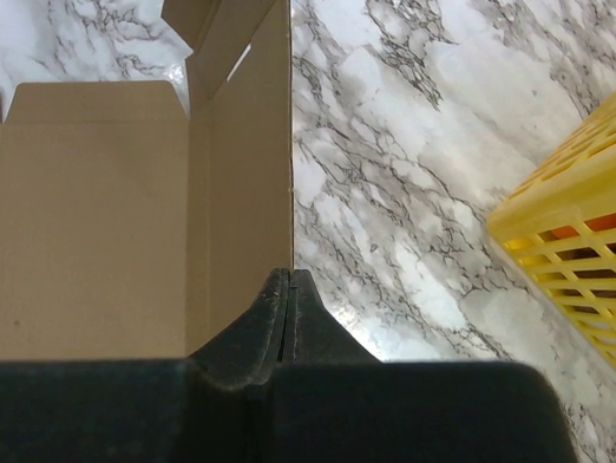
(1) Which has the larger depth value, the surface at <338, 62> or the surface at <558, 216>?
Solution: the surface at <338, 62>
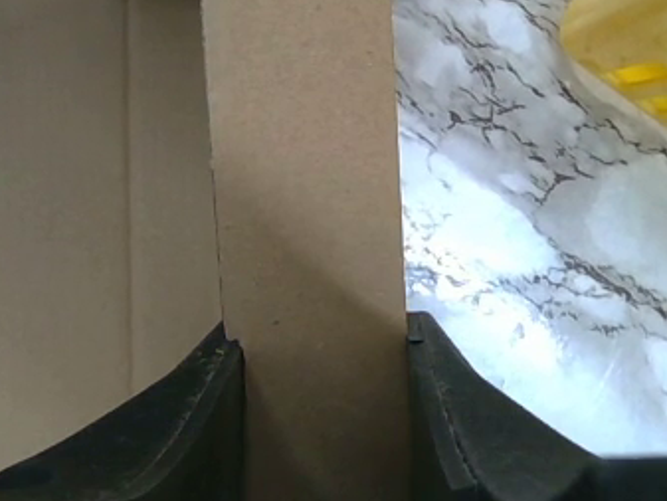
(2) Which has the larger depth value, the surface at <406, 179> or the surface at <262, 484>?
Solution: the surface at <406, 179>
